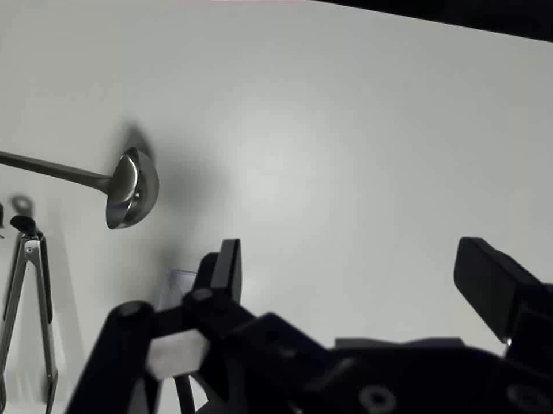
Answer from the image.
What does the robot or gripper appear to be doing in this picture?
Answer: It seems to be handling or reaching for kitchen utensils.
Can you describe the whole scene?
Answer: A black gripper with jointed parts spans the bottom of the view, over a pale, smooth surface. On the left are a metal ladle and what look like metal tongs, while most of the middle and right of the surface is bare. A dark area shows at the top right corner.
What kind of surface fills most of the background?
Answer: A plain, pale, smooth surface
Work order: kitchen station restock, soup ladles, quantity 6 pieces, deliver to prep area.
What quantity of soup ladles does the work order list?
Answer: 6 pieces
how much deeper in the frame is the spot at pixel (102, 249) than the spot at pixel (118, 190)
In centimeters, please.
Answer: 9.8cm.
